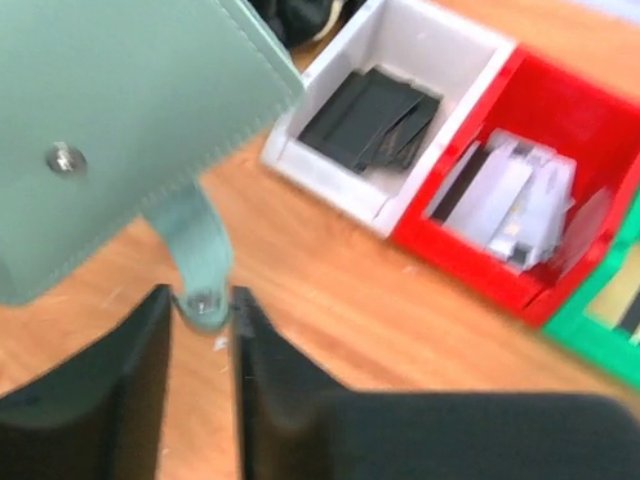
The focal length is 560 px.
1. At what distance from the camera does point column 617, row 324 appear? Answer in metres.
0.443
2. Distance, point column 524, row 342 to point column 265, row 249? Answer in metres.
0.205
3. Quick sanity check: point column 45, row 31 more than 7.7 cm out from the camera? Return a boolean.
True
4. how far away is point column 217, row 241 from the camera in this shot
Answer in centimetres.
14.2
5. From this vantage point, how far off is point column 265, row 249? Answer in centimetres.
44.7
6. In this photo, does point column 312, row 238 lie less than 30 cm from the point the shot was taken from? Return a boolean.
False
